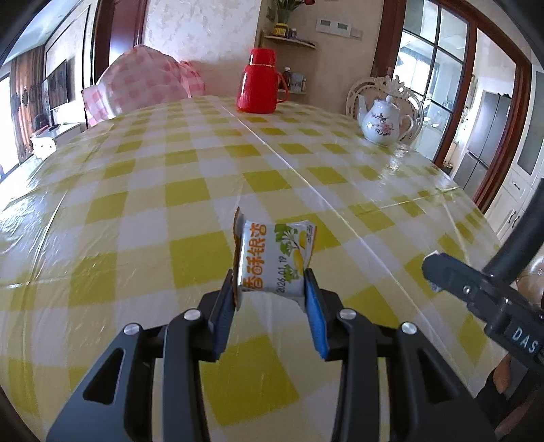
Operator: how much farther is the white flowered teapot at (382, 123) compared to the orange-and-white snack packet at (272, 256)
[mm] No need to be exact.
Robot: 409 mm
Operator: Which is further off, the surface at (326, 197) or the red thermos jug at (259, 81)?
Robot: The red thermos jug at (259, 81)
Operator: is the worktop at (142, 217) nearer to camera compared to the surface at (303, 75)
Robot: Yes
